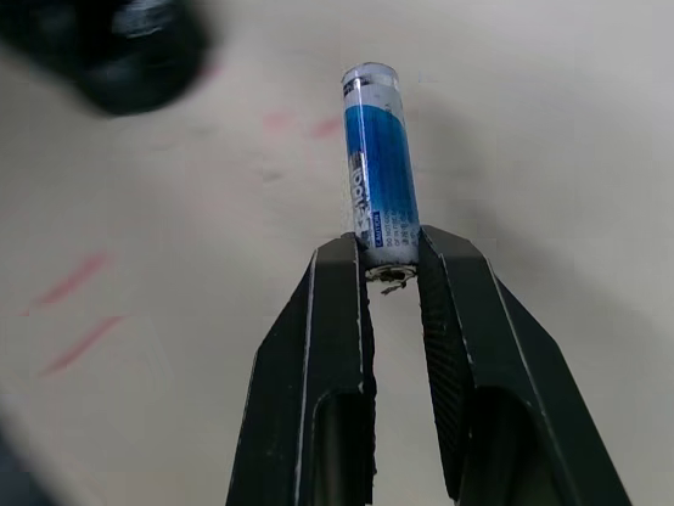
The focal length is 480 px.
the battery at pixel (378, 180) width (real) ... 0.5 in.
